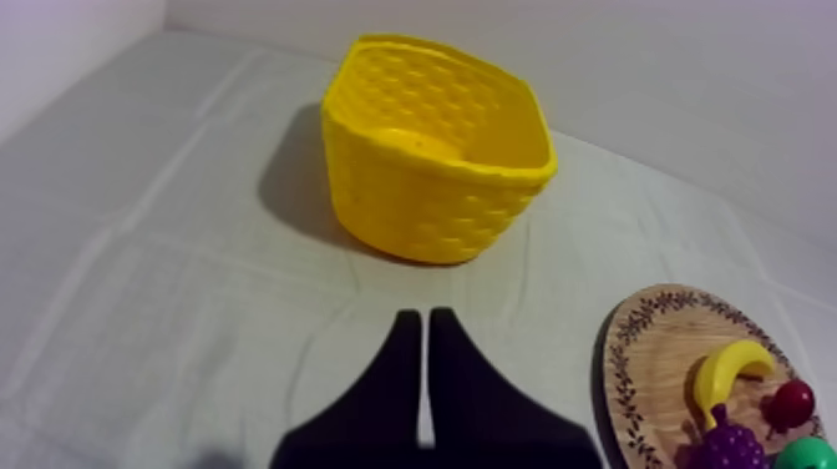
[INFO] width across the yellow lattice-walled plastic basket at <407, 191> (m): 0.17
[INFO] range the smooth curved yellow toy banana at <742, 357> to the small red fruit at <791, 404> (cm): 8
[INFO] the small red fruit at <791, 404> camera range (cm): 35
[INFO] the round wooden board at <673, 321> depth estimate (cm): 44
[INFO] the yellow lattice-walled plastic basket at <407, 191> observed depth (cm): 35
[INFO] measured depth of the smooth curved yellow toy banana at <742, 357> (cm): 39
